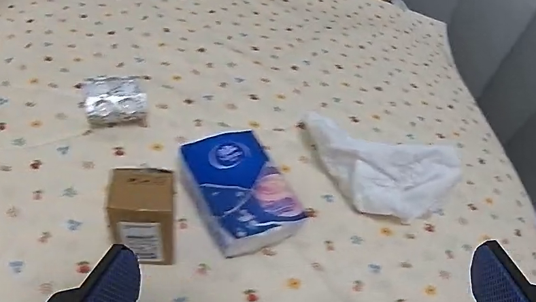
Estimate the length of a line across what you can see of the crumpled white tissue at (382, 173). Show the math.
True size ≈ 9.5 cm
Endpoints: (317, 158), (450, 190)
Apparent size = √((450 - 317)² + (190 - 158)²) = 137 px
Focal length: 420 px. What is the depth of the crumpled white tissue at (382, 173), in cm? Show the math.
Distance = focal length × true size / apparent size = 420 × 9.5 / 137 = 29.1 cm
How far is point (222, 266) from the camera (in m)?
0.214
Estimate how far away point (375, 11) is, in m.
0.590
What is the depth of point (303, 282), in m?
0.221
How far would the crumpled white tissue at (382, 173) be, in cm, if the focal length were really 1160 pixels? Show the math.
Distance = focal length × true size / apparent size = 1160 × 9.5 / 137 = 80.4 cm
